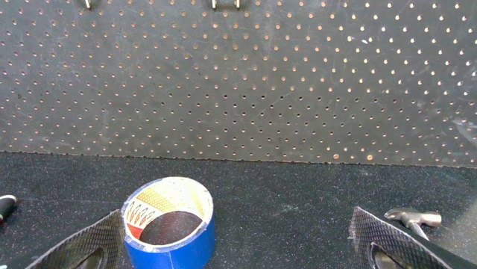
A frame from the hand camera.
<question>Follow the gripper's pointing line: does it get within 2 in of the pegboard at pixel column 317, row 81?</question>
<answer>No</answer>
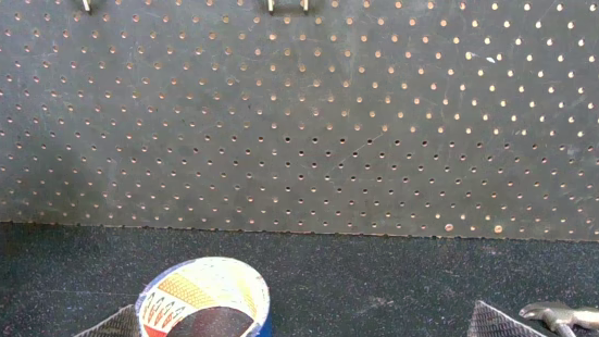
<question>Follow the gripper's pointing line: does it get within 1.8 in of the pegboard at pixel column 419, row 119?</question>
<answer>No</answer>
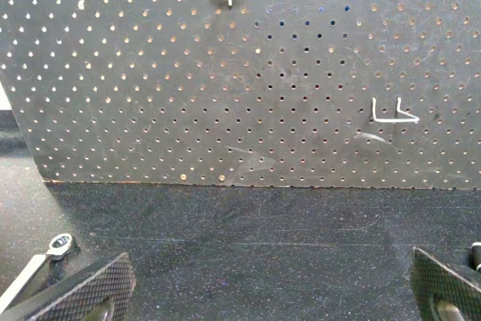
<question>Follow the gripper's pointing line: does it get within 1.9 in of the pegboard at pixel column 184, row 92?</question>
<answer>No</answer>
